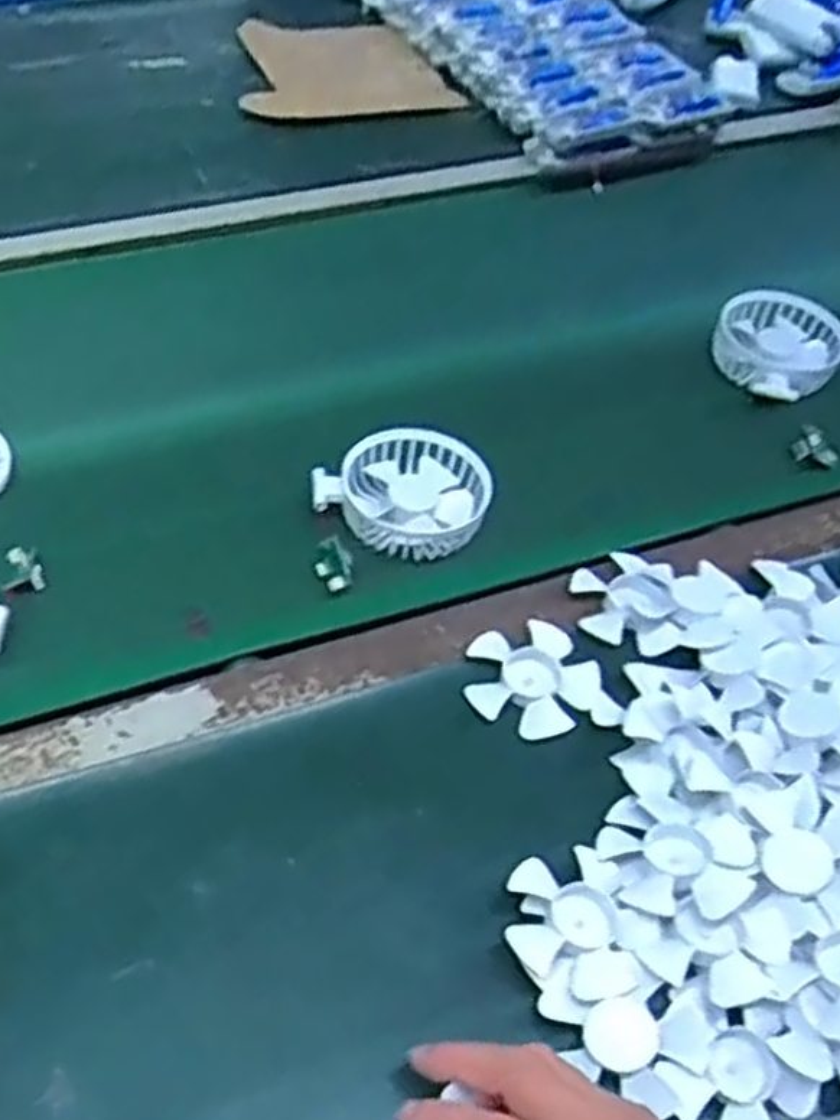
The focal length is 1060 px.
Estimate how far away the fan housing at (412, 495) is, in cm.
66.5
